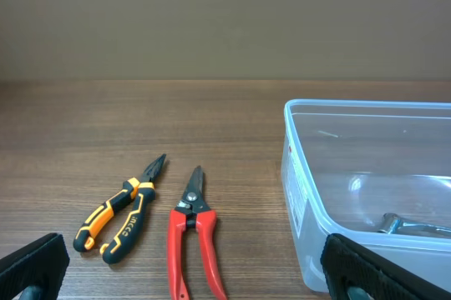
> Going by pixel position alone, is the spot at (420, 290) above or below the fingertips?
Below.
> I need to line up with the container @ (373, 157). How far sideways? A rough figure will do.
0.22 m right.
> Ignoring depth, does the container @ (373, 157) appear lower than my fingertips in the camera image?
No.
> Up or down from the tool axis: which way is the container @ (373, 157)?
Down.
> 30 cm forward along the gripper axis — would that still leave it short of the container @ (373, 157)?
no
